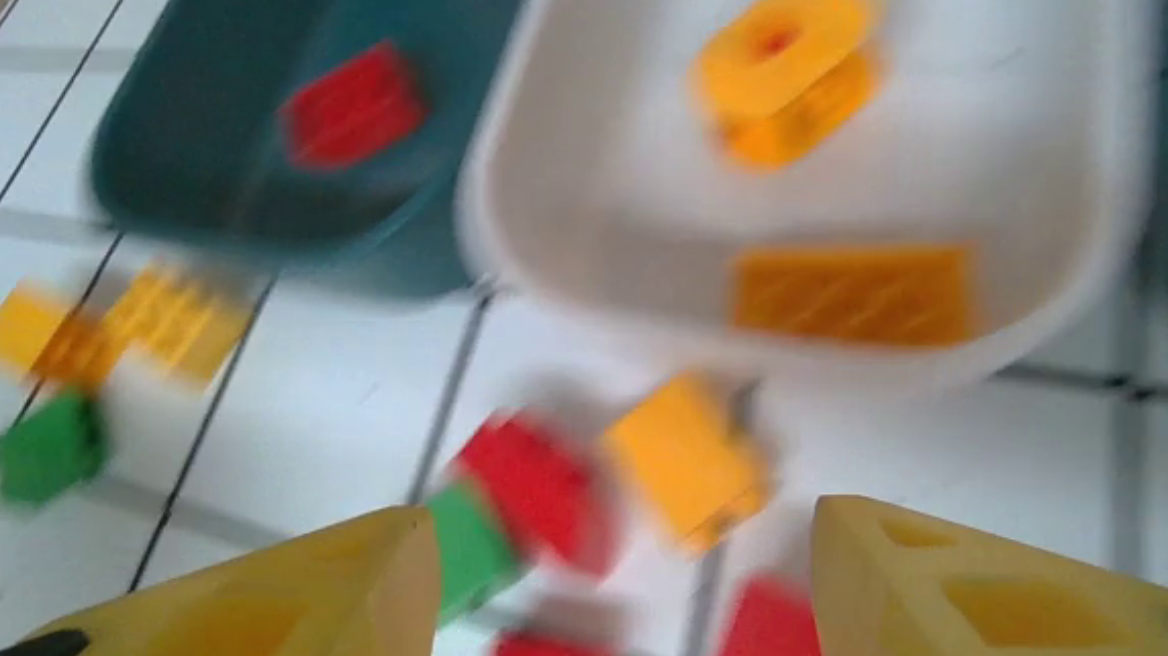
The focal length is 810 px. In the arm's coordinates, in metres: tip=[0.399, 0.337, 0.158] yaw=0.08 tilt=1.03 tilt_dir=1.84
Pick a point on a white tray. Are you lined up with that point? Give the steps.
White tray: at (533, 158)
Where the gripper would land if lowered vertically: (775, 633)
Error right in the image ≈ -0.053 m
Error up in the image ≈ 0.134 m
Image right, in the arm's axes = (cos(yaw), sin(yaw)) = (cos(0.08), sin(0.08)) = (0.997, 0.080)
Image up, in the arm's axes = (-sin(yaw), cos(yaw)) = (-0.080, 0.997)
Move = error right × image right + error up × image up = -0.053 × (0.997, 0.080) + 0.134 × (-0.080, 0.997) = (-0.064, 0.129) m
New position = tip + move = (0.399, 0.337) + (-0.064, 0.129) = (0.335, 0.466) m
Length of the move = √((-0.064)² + 0.129²) = 0.144 m
Lined up (within 0.02 m)? 0.144 ≥ 0.02, so no
